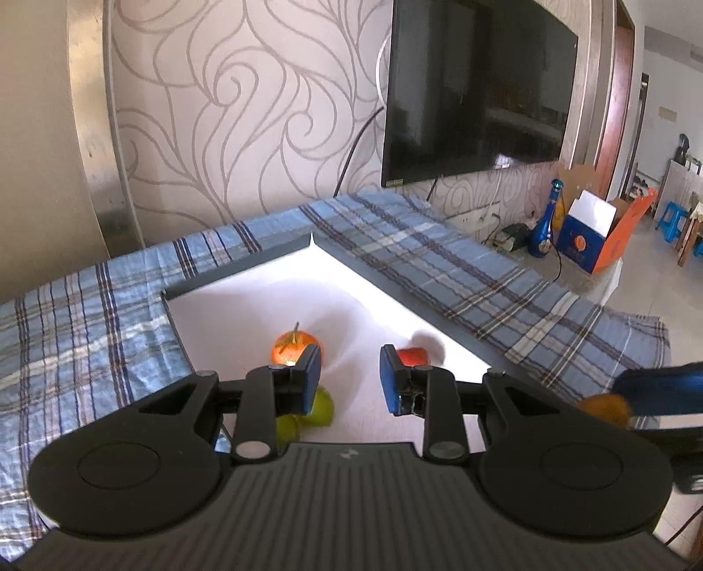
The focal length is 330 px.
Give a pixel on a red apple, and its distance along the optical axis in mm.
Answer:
[412, 355], 222 mm

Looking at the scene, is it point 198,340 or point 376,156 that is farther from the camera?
point 376,156

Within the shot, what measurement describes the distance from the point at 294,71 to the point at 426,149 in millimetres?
307

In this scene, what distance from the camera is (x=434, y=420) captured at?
73mm

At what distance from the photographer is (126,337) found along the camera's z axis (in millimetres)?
263

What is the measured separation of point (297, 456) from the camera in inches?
2.32

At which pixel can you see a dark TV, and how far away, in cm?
[474,88], 61.1 cm

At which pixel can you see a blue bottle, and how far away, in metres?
[542, 232], 1.079 metres

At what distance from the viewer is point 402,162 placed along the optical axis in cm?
61.3

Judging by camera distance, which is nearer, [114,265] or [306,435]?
[306,435]

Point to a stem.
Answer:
[293,335]

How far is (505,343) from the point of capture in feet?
0.904

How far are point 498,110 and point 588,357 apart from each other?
0.690 meters

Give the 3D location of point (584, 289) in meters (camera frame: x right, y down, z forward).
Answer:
(0.864, 0.047, 0.994)

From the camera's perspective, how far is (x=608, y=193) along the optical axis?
2136 millimetres

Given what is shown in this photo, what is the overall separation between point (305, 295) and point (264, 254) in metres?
0.059

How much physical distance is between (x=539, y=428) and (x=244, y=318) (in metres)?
0.268

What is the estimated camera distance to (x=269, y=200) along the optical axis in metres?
0.587

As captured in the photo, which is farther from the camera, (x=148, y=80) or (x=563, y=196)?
(x=563, y=196)

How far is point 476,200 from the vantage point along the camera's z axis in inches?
38.36

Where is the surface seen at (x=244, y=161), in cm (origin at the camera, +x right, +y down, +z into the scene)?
(-18.3, -19.7, 52.0)
